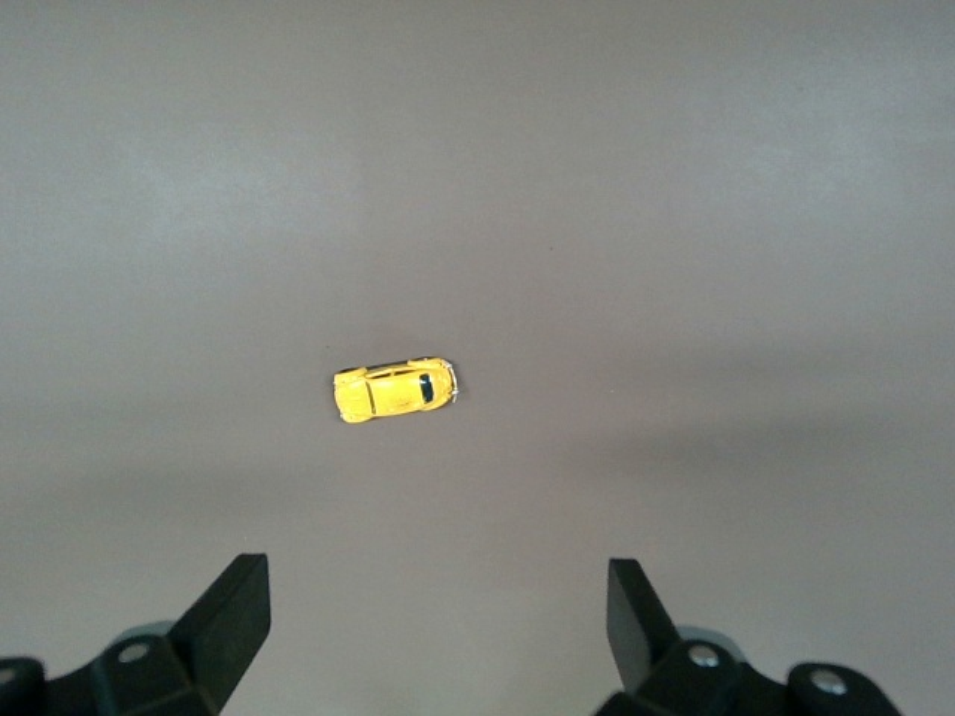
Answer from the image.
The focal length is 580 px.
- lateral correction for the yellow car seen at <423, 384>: left
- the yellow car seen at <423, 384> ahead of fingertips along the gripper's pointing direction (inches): 13
